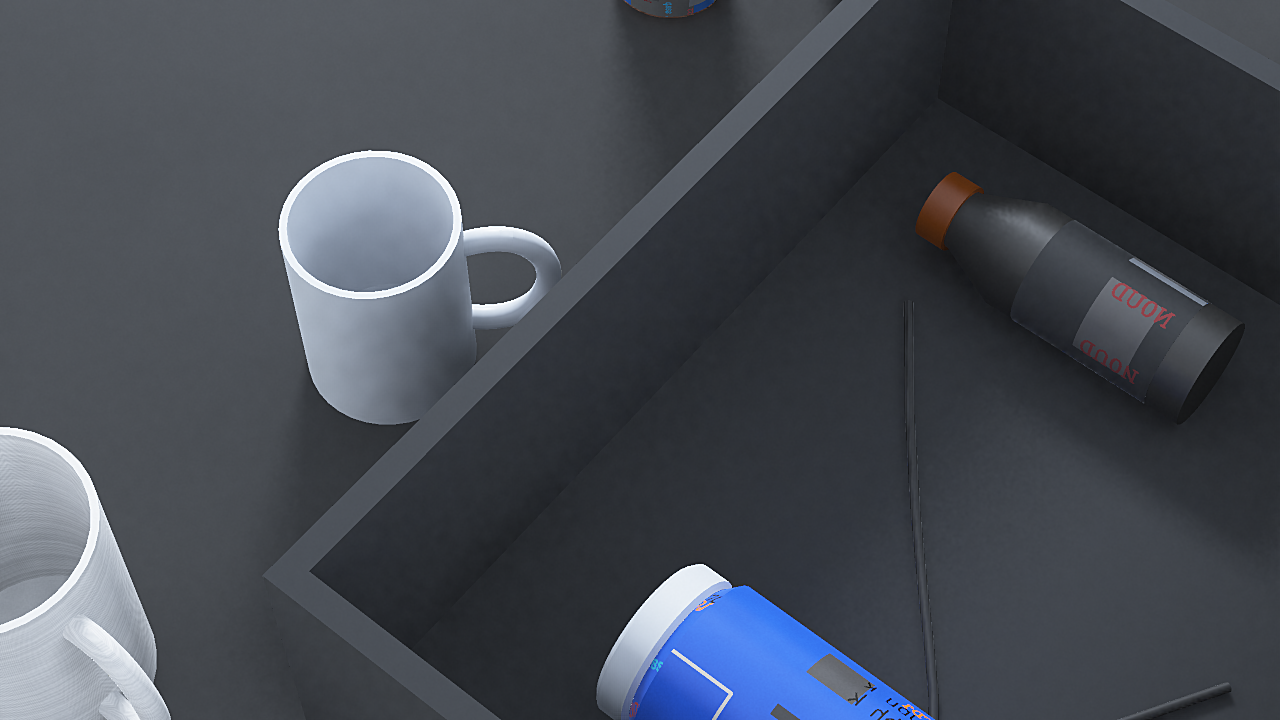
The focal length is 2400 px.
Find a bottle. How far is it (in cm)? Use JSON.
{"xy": [1084, 295], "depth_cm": 94.2}
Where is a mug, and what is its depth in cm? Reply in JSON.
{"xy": [387, 246], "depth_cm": 97.8}
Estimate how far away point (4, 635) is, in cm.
79.9
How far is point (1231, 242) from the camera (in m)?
0.98
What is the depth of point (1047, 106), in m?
1.00
